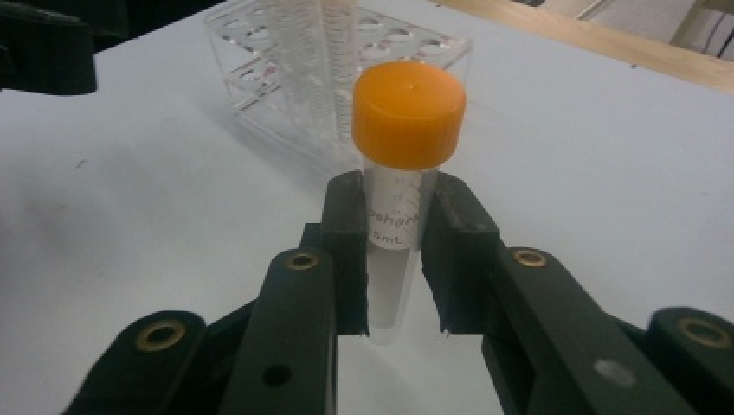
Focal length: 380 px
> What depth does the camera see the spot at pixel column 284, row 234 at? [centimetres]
Looks like 22.1 centimetres.
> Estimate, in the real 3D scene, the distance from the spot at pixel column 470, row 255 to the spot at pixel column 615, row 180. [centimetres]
I get 21.2 centimetres.
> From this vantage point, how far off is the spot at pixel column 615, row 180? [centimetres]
Around 23.6 centimetres.
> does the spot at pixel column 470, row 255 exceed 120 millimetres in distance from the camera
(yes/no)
no
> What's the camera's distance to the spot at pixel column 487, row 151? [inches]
Around 10.2 inches.
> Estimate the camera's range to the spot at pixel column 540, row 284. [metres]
It's 0.066 metres away.
